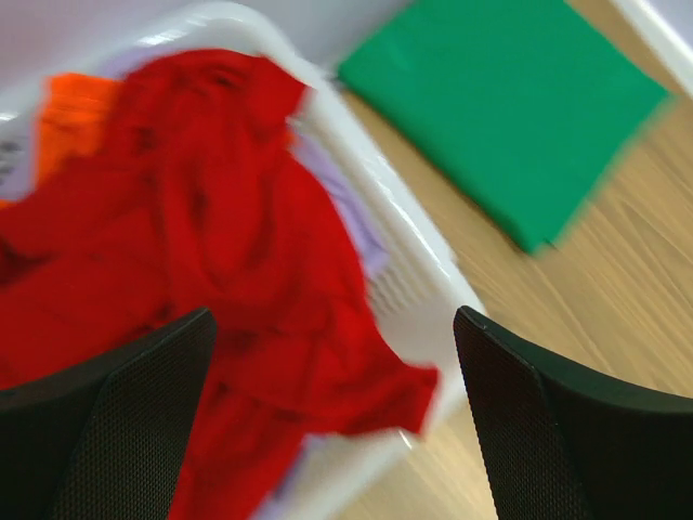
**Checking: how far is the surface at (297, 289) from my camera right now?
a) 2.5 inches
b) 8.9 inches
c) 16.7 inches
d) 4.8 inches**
b

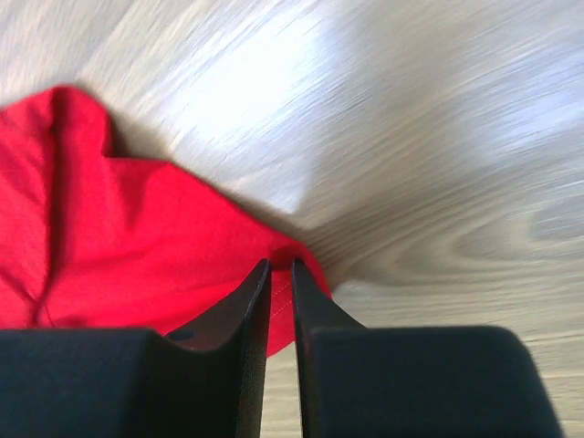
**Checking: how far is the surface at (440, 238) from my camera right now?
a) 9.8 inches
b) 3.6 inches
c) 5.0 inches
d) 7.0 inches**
c

